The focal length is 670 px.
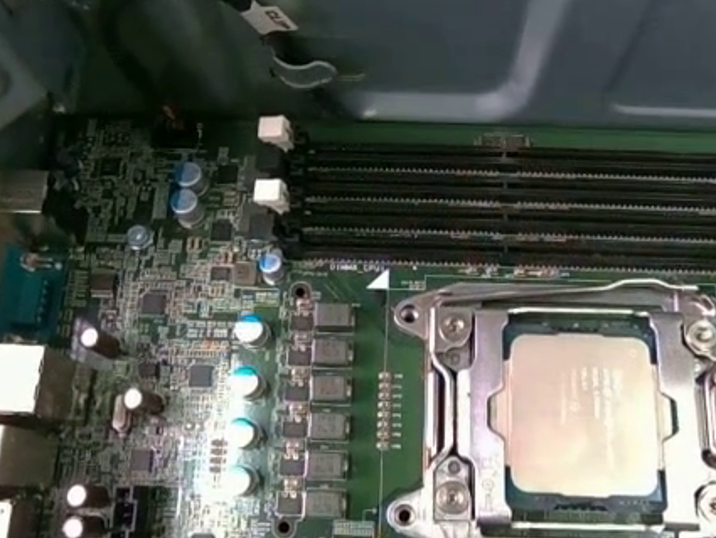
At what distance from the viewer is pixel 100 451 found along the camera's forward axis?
185 millimetres

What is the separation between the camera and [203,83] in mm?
203

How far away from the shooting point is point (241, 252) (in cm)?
20.3

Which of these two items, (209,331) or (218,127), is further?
(218,127)

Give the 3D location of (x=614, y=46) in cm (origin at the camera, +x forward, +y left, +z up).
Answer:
(17.7, -6.8, 5.9)

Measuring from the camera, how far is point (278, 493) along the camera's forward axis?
0.584 ft

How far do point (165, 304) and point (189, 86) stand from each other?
6.5 cm

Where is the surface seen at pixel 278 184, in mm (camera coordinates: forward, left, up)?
(188, 22, 23)

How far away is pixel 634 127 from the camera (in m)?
0.21

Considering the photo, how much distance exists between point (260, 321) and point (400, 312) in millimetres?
40

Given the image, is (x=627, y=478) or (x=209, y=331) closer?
(x=627, y=478)

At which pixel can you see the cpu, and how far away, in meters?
[583, 412], 0.173 meters

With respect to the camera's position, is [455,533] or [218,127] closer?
[455,533]

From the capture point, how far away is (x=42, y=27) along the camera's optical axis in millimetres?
163

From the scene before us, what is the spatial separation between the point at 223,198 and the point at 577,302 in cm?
11.1

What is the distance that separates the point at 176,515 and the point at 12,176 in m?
0.10

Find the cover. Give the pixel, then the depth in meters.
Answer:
(683, 351), 0.178 meters

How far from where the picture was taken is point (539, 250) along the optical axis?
0.633 feet

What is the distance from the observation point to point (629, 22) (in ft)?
0.55
